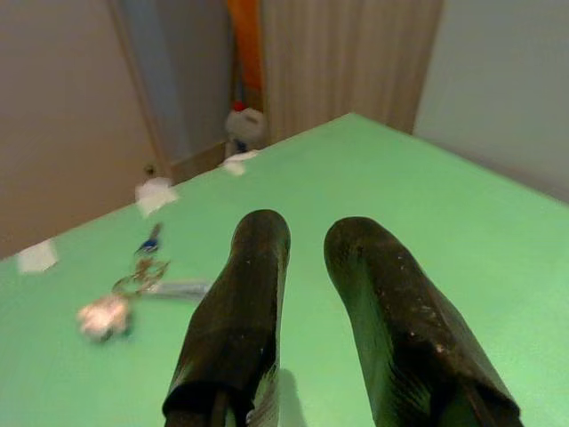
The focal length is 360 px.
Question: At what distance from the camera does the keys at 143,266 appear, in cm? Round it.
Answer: Depth: 36 centimetres.

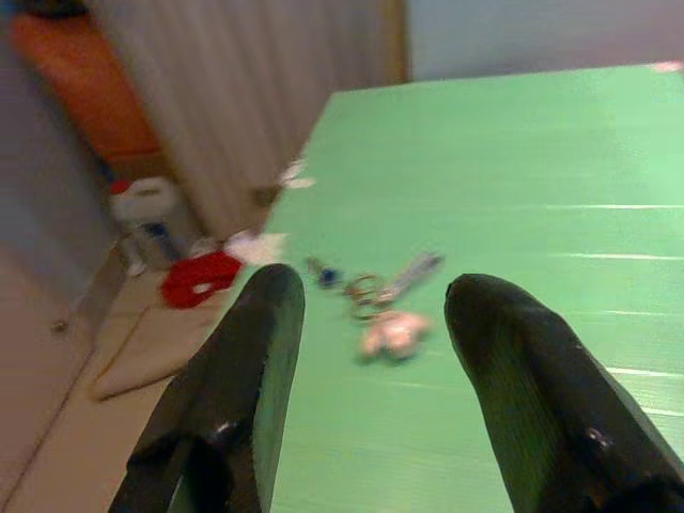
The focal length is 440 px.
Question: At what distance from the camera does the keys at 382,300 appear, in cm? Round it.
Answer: Depth: 35 centimetres.

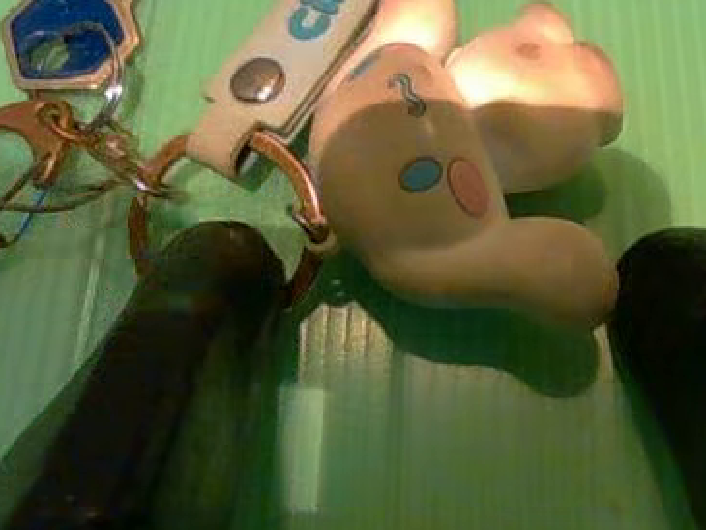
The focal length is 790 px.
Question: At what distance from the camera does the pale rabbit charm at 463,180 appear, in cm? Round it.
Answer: Depth: 9 centimetres.

